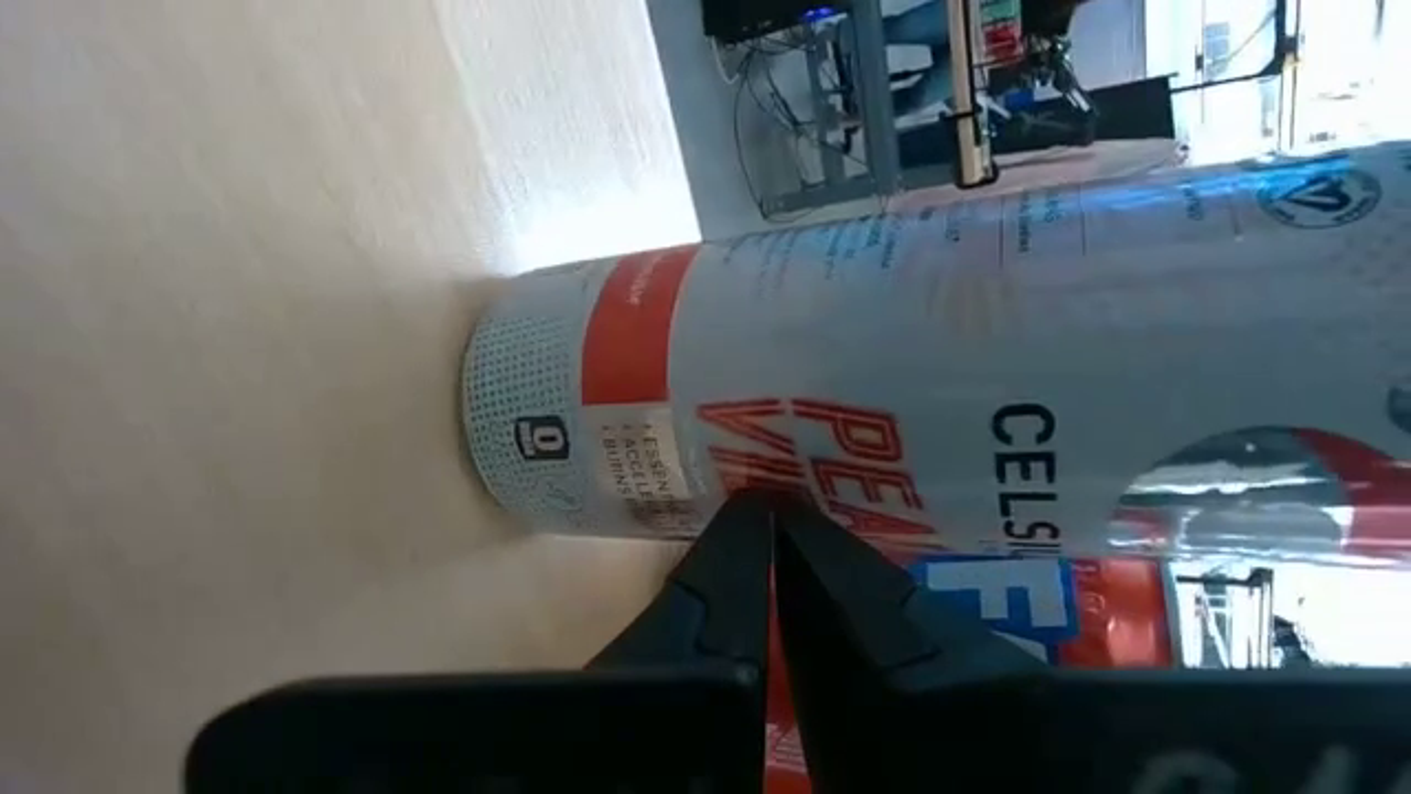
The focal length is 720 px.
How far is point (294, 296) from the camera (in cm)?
10.5
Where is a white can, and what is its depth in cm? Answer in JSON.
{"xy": [1074, 371], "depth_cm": 9.0}
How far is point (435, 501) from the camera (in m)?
0.13
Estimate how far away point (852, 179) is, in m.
2.86
